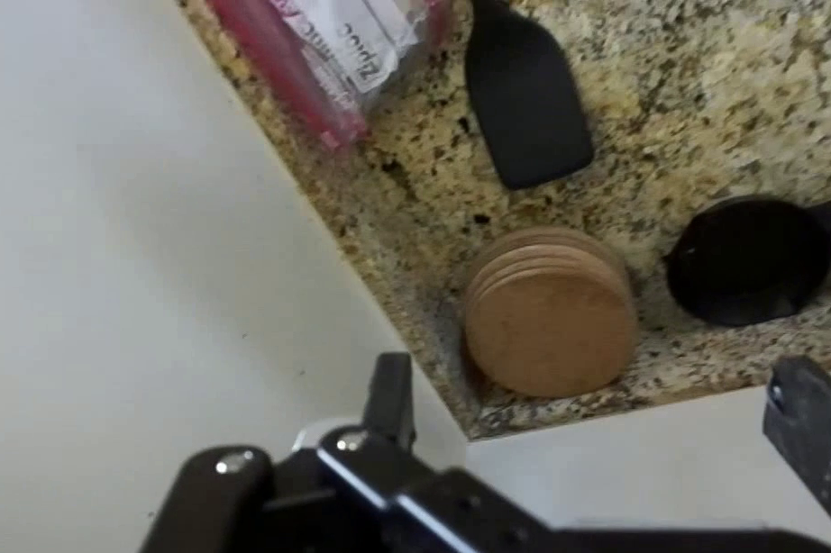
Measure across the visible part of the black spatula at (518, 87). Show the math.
Actual span ≈ 9.2 cm
Edge pixels: (471, 104), (569, 71)
Span in pixels = √((569 - 471)² + (104 - 71)²) = 103 px
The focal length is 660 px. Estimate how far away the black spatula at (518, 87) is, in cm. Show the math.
Distance = focal length × actual span / span in pixels = 660 × 9.2 / 103 = 59.0 cm
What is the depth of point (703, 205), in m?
0.653
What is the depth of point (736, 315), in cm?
70.4
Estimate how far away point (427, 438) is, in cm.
69.4
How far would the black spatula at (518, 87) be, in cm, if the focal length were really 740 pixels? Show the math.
Distance = focal length × actual span / span in pixels = 740 × 9.2 / 103 = 66.1 cm
